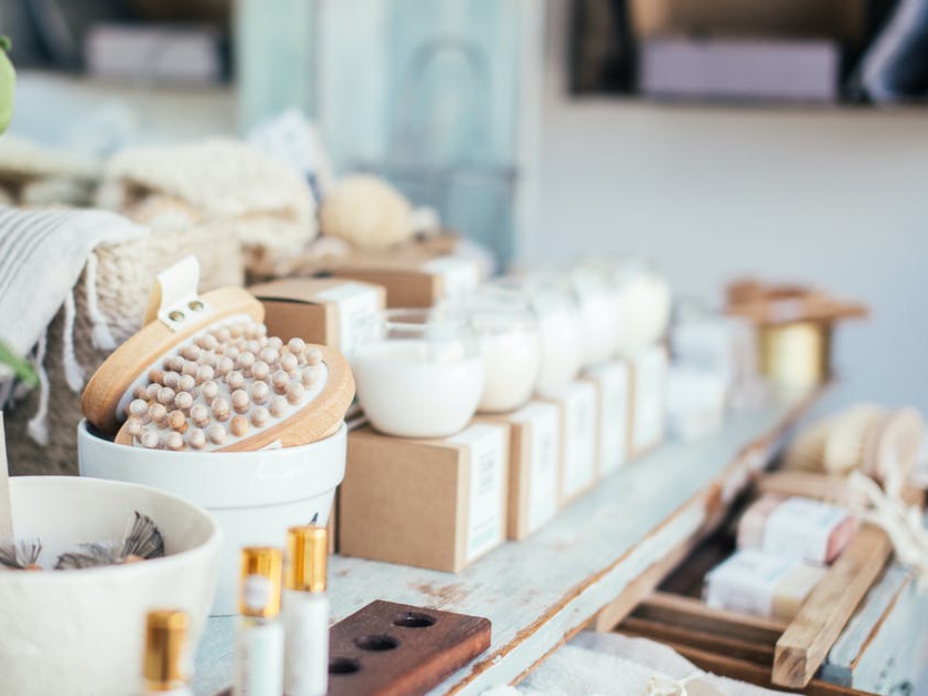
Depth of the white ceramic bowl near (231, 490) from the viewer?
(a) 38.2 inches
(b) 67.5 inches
a
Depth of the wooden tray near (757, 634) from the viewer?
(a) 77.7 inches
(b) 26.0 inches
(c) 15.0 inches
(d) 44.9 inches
d
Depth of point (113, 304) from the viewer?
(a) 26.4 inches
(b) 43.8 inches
b
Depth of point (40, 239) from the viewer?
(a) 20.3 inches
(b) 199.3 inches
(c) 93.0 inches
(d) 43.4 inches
d
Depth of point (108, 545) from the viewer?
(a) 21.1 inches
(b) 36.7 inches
b
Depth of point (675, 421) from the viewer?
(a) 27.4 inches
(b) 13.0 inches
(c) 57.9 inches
c
